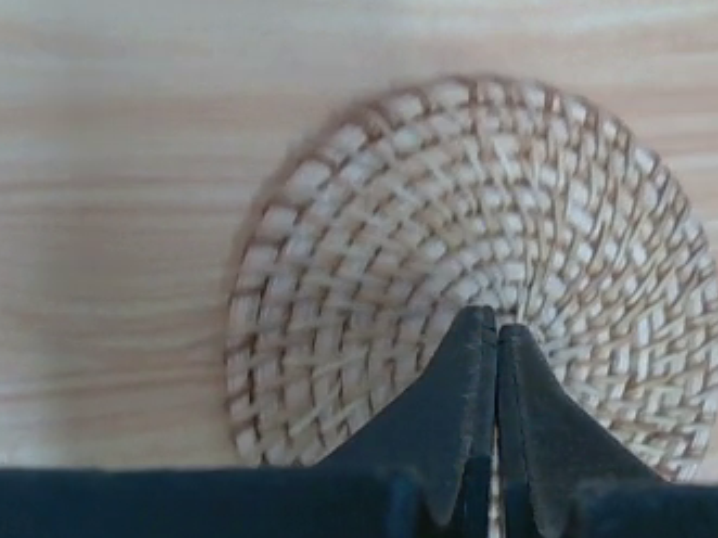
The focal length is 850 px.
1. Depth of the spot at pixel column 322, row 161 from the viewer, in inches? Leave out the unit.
6.0
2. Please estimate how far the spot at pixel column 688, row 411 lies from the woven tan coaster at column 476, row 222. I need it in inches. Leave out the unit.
2.6
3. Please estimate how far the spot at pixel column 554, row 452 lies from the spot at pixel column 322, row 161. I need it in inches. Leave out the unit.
3.2
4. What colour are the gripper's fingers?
Dark blue-grey
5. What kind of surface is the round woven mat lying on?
It is lying on a light wooden surface with visible grain.
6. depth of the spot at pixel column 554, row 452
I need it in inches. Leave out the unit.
3.4
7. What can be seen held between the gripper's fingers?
Nothing that can be seen
